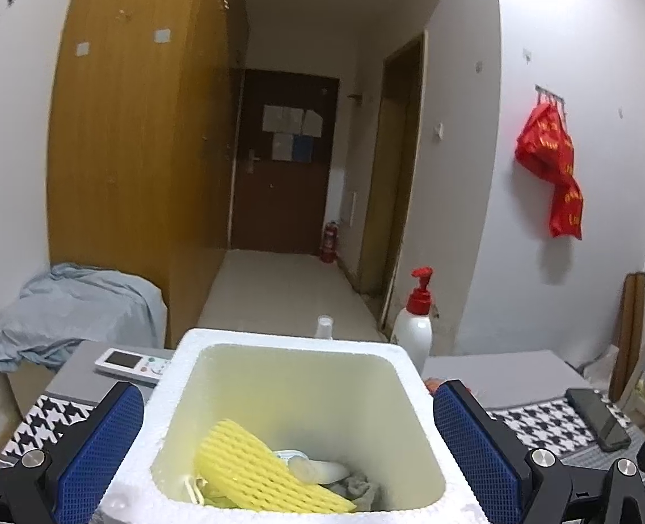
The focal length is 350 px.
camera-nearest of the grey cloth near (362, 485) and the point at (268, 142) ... grey cloth near (362, 485)
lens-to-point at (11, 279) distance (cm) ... 90.9
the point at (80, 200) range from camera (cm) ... 116.5
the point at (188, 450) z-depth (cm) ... 18.5
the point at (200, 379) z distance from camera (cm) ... 22.3
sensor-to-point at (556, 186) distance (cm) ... 134.1
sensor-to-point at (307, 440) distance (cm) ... 27.4
